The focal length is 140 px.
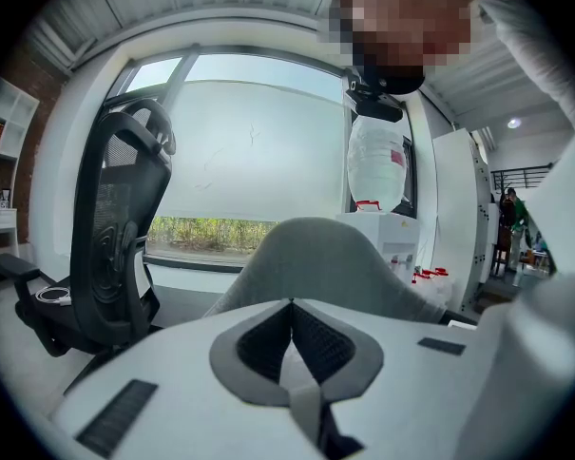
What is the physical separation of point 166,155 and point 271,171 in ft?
2.352

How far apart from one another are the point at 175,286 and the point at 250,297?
694 millimetres

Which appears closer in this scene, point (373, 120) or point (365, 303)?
point (365, 303)

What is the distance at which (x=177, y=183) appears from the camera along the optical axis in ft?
2.844

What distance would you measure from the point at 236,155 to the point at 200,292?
92.0 centimetres

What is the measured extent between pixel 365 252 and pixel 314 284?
146 mm

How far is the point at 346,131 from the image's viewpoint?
3.460 ft

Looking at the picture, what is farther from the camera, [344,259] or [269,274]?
[344,259]

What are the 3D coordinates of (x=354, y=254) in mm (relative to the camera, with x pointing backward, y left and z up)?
(-316, -159, -58)

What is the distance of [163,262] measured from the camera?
818 millimetres

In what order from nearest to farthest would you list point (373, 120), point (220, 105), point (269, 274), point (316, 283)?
1. point (269, 274)
2. point (316, 283)
3. point (373, 120)
4. point (220, 105)

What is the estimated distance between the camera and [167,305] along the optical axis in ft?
1.935

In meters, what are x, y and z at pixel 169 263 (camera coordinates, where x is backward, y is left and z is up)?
(-0.830, 0.832, -0.241)

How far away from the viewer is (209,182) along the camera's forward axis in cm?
91.7

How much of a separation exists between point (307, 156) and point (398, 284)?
1047 mm

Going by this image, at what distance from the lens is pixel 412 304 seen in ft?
0.793

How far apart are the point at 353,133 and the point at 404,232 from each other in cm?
48.9

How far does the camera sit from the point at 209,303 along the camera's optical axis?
0.658m

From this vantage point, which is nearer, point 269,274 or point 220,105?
point 269,274

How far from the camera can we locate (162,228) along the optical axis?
0.902 metres

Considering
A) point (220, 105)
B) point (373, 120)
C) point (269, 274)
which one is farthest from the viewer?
point (220, 105)

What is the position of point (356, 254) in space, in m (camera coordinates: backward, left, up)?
(-0.316, -0.164, -0.058)

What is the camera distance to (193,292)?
2.092ft
